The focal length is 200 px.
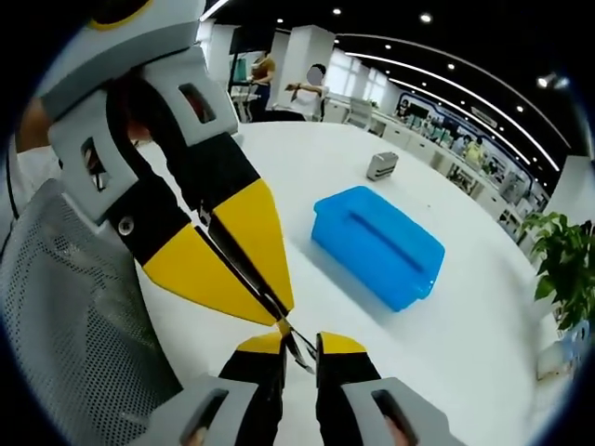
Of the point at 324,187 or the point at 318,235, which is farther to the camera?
the point at 324,187

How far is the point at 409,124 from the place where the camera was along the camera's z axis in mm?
3682

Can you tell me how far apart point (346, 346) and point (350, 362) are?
1.5cm

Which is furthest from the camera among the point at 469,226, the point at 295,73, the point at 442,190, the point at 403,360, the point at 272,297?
the point at 295,73

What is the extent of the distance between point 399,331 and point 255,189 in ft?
0.706

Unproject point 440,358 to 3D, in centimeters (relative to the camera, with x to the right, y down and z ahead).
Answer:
(17.1, 14.9, 15.9)

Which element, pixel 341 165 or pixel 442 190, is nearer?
pixel 341 165

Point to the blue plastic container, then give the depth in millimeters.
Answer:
(376, 242), 280 millimeters

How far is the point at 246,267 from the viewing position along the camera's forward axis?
66 millimetres

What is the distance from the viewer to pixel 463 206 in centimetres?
53.9

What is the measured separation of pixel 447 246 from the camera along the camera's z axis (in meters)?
0.326

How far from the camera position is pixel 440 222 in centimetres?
39.1

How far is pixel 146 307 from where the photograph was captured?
147 millimetres

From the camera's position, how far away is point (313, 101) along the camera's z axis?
171.8cm

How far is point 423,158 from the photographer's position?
1.947 metres

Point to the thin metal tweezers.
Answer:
[296, 352]

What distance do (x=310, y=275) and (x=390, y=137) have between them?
264.3 cm

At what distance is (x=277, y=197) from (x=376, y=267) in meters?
0.196

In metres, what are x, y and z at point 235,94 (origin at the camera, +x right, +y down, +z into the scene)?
(-0.685, -1.509, 1.603)
